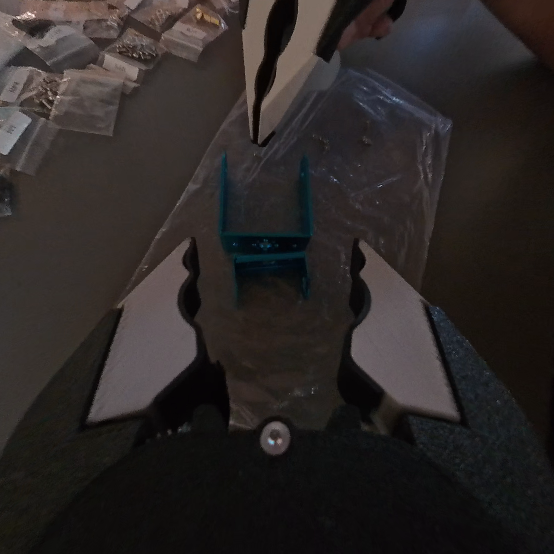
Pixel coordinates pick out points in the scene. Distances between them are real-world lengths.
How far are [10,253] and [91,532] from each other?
18.8 cm

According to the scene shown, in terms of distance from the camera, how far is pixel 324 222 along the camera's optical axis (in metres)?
0.19

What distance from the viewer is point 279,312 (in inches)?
6.66

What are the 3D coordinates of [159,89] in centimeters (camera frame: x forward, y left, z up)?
(20.6, 9.3, 15.0)

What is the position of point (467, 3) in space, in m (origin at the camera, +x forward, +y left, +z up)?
(0.274, -0.208, 0.299)

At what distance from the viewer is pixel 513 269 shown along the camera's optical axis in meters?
0.19

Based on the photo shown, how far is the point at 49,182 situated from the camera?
0.18m

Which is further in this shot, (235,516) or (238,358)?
(238,358)

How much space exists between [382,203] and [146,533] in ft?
0.68

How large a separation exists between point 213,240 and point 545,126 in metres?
0.31

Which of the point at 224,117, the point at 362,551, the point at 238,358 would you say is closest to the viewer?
the point at 362,551

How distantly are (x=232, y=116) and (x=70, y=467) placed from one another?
22.4 centimetres

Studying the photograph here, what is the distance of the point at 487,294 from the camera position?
0.18 m

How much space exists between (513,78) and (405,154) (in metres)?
0.16

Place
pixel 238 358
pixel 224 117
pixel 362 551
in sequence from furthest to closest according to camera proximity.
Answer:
1. pixel 224 117
2. pixel 238 358
3. pixel 362 551

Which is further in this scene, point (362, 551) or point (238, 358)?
point (238, 358)

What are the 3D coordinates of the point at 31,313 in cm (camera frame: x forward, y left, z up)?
(15.7, 14.1, -2.0)

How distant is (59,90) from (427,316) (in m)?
0.28

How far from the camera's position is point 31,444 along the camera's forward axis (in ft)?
0.18

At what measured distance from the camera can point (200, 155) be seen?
0.636 ft

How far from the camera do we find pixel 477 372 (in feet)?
0.23

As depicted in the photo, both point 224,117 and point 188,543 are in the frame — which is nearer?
point 188,543

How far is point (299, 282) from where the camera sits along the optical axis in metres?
0.17
